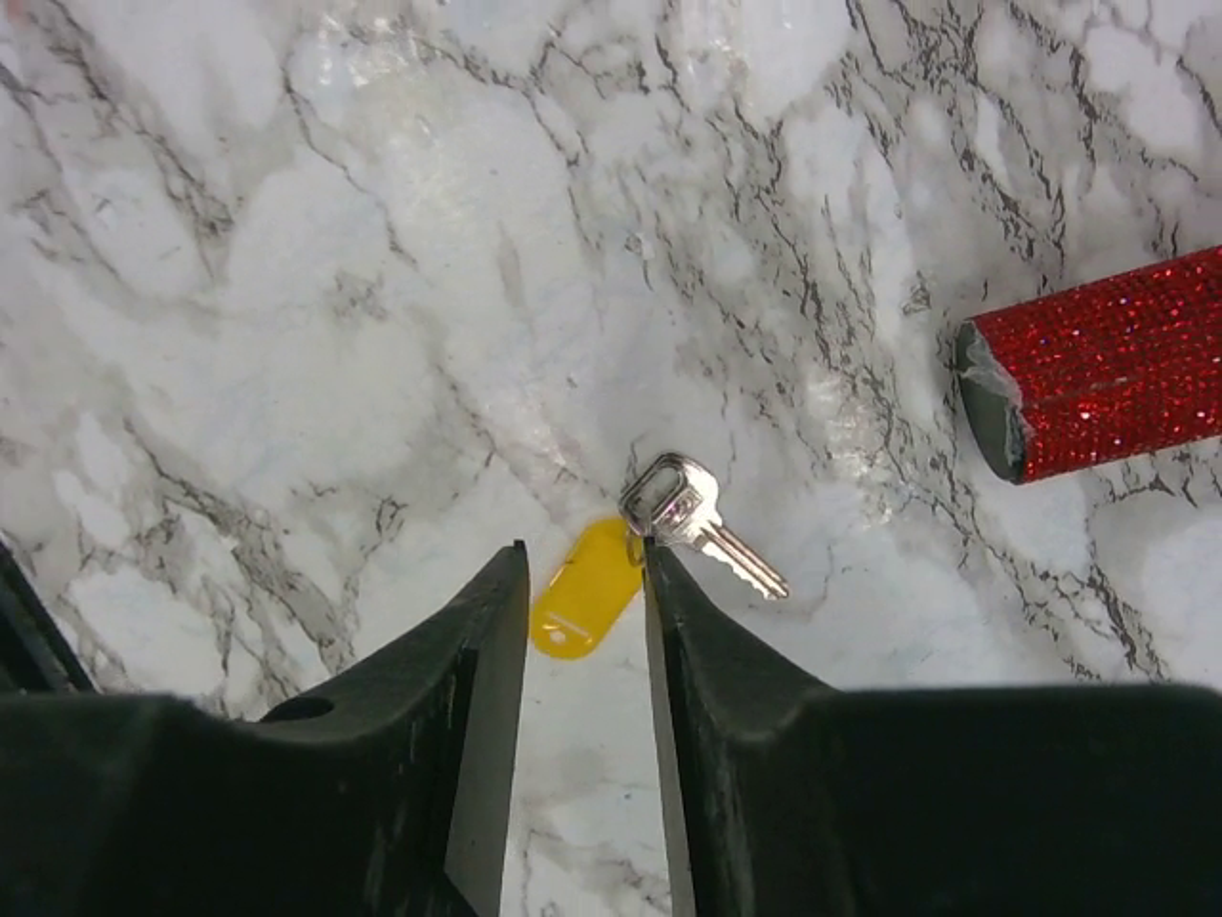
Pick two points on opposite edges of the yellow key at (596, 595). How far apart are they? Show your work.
Actual size ≈ 2.1 cm
Endpoints: (559, 570), (621, 612)
Apparent size = √((621 - 559)² + (612 - 570)²) = 75 px
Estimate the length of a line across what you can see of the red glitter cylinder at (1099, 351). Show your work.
Actual size ≈ 3.6 cm
Endpoints: (1082, 286), (1126, 454)
Apparent size = √((1126 - 1082)² + (454 - 286)²) = 174 px
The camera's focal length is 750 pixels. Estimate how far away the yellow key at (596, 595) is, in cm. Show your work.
Depth = focal length × actual size / apparent size = 750 × 2.1 / 75 = 21.0 cm
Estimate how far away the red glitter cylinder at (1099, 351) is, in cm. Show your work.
Depth = focal length × actual size / apparent size = 750 × 3.6 / 174 = 15.5 cm
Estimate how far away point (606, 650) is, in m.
0.220
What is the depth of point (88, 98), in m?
0.185
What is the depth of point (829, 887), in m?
0.038
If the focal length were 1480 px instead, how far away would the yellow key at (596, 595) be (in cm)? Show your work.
Depth = focal length × actual size / apparent size = 1480 × 2.1 / 75 = 41.4 cm
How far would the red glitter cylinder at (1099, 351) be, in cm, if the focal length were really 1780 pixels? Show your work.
Depth = focal length × actual size / apparent size = 1780 × 3.6 / 174 = 36.8 cm
